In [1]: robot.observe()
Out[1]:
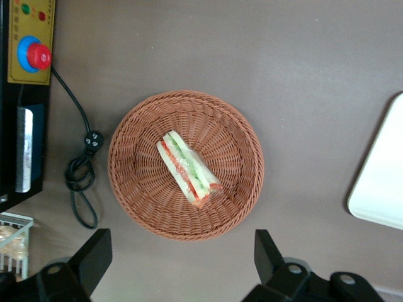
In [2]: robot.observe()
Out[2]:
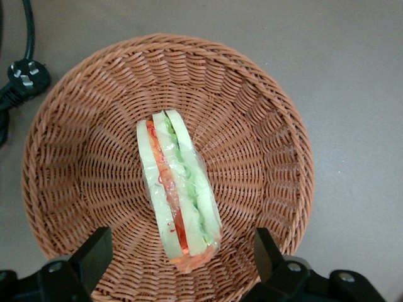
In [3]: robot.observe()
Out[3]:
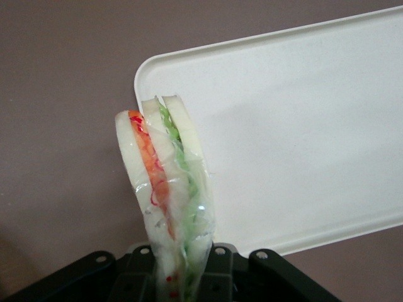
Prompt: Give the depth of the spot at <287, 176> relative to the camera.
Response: 307 mm

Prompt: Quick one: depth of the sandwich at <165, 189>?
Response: 116 mm

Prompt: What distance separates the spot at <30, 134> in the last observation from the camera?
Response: 283 mm

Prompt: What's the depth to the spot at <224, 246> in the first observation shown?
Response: 550 mm

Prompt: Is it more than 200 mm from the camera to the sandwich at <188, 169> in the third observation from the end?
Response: Yes

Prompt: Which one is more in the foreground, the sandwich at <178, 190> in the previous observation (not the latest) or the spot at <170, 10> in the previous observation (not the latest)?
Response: The sandwich at <178, 190> in the previous observation (not the latest)

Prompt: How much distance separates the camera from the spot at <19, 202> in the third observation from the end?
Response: 450 mm

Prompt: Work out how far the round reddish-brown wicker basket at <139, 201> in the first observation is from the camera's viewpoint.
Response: 503 mm

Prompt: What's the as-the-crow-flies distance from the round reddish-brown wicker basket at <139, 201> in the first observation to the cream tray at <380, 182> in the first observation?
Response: 494 mm

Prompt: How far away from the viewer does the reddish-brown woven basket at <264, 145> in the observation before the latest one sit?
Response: 277 mm

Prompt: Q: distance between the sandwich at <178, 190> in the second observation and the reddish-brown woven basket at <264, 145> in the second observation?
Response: 126 mm

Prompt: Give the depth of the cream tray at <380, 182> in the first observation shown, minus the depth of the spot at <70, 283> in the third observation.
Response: 399 mm

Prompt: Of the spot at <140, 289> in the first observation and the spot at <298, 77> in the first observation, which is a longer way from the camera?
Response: The spot at <140, 289> in the first observation

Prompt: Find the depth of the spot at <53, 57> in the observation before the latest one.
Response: 282 mm

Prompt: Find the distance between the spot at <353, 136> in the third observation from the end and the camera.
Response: 478 mm

